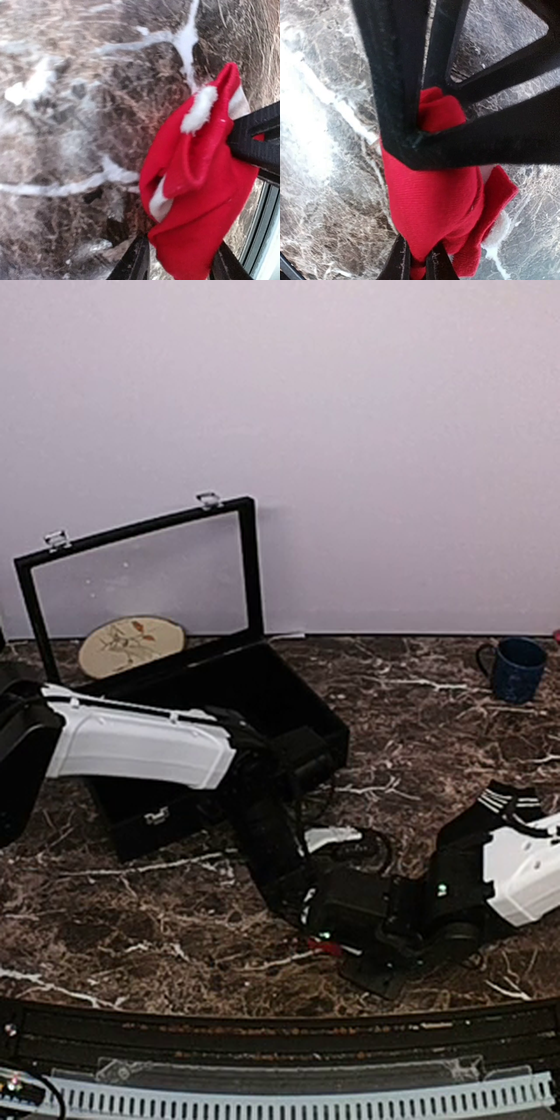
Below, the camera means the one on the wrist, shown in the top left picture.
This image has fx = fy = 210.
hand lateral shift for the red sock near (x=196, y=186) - 0.6 centimetres right.
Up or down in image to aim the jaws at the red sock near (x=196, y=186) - Up.
